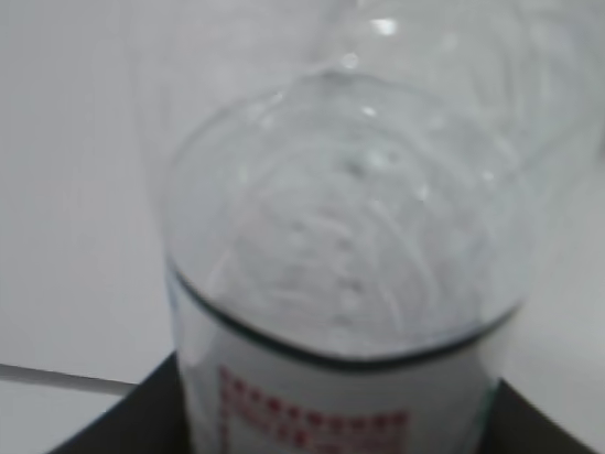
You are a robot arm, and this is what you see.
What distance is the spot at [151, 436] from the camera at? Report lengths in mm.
The camera is 76 mm from the spot at [151, 436].

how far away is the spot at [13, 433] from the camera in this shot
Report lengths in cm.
Roughly 29.8 cm.

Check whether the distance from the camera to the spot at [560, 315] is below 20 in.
yes

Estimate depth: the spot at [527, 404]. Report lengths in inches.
Approximately 3.3 in.

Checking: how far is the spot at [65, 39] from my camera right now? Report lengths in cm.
Estimated at 28.2 cm.

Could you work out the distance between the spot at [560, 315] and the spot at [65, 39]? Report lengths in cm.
About 26.8 cm, straight-line.

